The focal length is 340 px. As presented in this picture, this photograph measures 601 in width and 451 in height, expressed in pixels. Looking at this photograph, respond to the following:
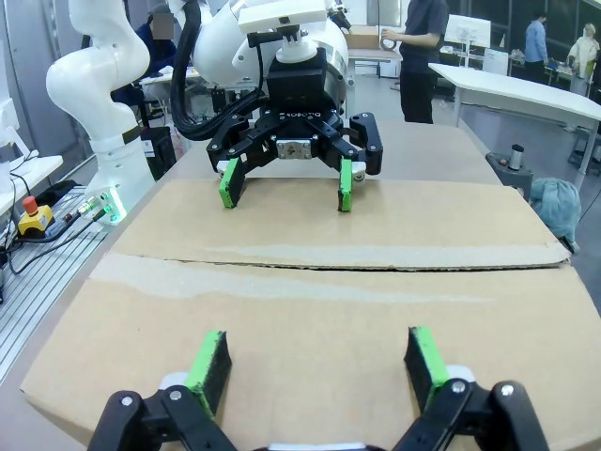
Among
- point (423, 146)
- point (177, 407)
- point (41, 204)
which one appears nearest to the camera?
point (177, 407)

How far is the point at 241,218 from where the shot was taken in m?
0.26

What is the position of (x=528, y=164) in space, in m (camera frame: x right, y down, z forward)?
(1.954, -0.600, 2.408)

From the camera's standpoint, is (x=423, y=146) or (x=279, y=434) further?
(x=423, y=146)

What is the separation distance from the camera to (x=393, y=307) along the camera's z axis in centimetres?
18.0

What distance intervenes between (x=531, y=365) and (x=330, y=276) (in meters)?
0.12

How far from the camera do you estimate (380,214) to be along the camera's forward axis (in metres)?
0.25

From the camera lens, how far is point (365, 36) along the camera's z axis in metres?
1.74

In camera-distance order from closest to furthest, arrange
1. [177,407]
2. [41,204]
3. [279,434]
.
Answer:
[177,407]
[279,434]
[41,204]

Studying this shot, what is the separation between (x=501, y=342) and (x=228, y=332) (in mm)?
136

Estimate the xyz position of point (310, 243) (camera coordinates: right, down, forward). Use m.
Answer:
(0.006, 0.006, 0.229)

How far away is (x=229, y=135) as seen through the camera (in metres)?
0.28

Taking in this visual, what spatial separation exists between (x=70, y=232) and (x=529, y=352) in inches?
33.73

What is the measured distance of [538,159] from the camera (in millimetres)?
2508

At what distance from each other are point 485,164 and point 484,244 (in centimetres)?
42.5

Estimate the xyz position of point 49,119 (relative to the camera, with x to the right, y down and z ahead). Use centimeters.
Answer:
(-232.4, -106.3, 238.4)

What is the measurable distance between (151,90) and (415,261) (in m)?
2.44

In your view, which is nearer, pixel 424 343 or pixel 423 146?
pixel 424 343

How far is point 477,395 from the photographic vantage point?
88 millimetres

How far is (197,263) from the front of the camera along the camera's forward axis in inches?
8.26

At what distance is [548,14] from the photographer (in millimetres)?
3586

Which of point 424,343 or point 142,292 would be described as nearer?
point 424,343

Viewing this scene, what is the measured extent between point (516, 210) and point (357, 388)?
8.55 inches
